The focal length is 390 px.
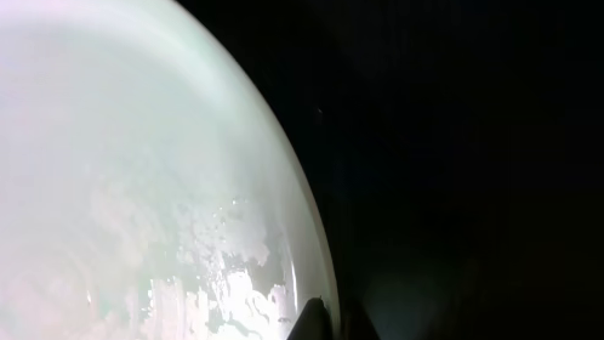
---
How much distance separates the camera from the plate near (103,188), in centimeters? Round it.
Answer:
12 centimetres.
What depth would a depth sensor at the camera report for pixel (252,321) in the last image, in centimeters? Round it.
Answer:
11 centimetres.
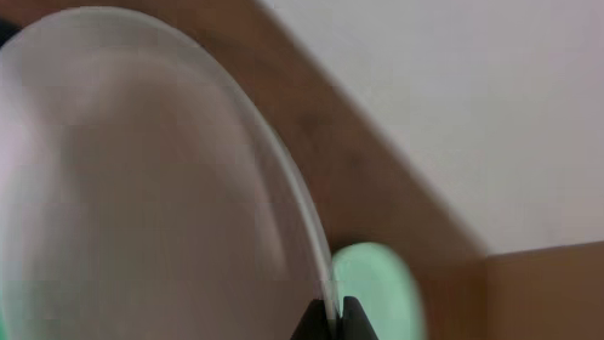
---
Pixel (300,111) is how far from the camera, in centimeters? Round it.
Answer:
42 centimetres.
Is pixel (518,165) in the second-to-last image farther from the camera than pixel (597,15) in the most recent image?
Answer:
No.
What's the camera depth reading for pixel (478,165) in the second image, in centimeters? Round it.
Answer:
55 centimetres.
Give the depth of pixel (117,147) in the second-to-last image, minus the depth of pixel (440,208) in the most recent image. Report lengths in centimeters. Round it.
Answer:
-48 centimetres.
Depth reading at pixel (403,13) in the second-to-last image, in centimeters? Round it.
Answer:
11 centimetres.
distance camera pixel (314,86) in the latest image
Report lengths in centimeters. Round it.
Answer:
45 centimetres.
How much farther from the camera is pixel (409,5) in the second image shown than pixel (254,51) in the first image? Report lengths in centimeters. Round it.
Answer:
26 centimetres.
